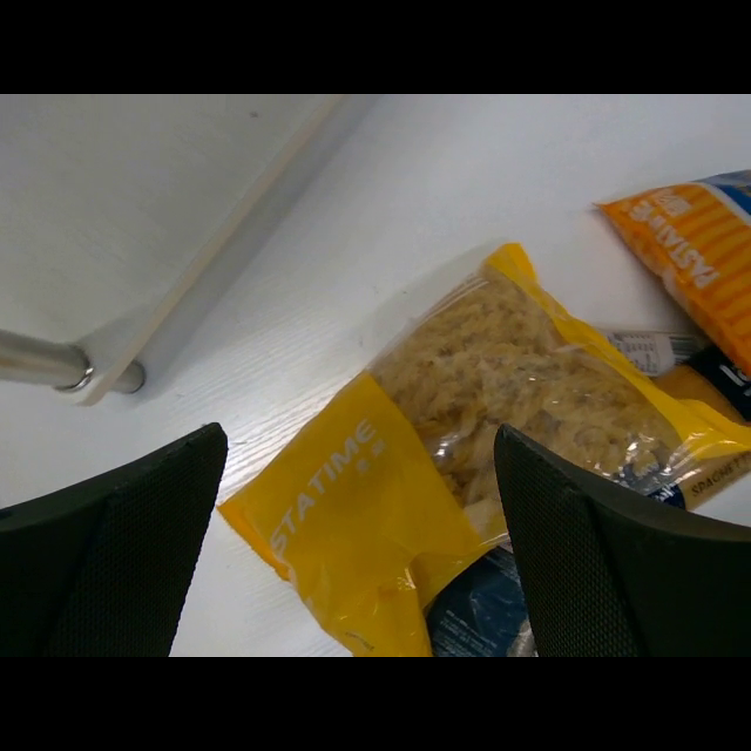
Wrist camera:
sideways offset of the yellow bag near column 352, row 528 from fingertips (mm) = 6 to the left
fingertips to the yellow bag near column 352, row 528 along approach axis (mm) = 8
